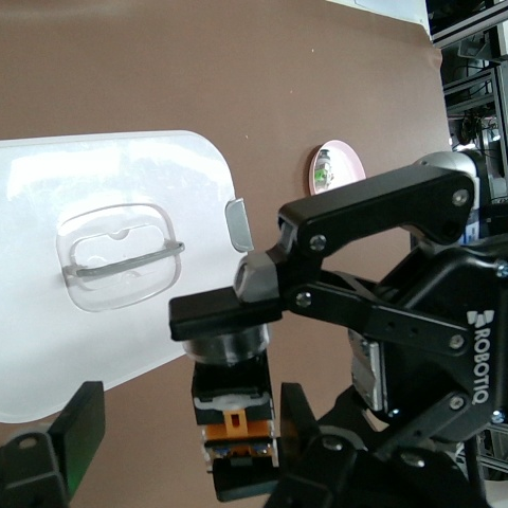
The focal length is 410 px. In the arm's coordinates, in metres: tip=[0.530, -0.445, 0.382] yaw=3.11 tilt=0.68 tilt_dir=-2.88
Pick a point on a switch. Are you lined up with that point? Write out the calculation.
Switch: at (235, 418)
Spot straight below the gripper: (191, 413)
Offset right in the picture ~ 0.008 m
Offset up in the picture ~ 0.000 m
Picture right, in the arm's axes = (cos(yaw), sin(yaw)) = (cos(3.11), sin(3.11)) = (-1.000, 0.032)
Picture up, in the arm's axes = (-sin(yaw), cos(yaw)) = (-0.032, -1.000)
Move = offset right * picture right + offset up * picture up = 0.008 * (-1.000, 0.032) + 0.000 * (-0.032, -1.000) = (-0.008, 0.000) m
Target = tip + move = (0.530, -0.445) + (-0.008, 0.000) = (0.522, -0.445) m
Length of the move = sqrt((-0.008)**2 + 0.000**2) = 0.008 m
Lined up (within 0.02 m)? 0.008 < 0.02, so yes
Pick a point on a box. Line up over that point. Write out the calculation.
Box: at (34, 233)
Spot straight below the gripper: (191, 413)
Offset right in the picture ~ -0.007 m
Offset up in the picture ~ 0.104 m
Picture right, in the arm's axes = (cos(yaw), sin(yaw)) = (cos(3.11), sin(3.11)) = (-1.000, 0.032)
Picture up, in the arm's axes = (-sin(yaw), cos(yaw)) = (-0.032, -1.000)
Move = offset right * picture right + offset up * picture up = -0.007 * (-1.000, 0.032) + 0.104 * (-0.032, -1.000) = (0.004, -0.104) m
Target = tip + move = (0.530, -0.445) + (0.004, -0.104) = (0.534, -0.549) m
Length of the move = sqrt(0.004**2 + (-0.104)**2) = 0.104 m
Lined up before the move (within 0.02 m)? 0.104 >= 0.02, so no
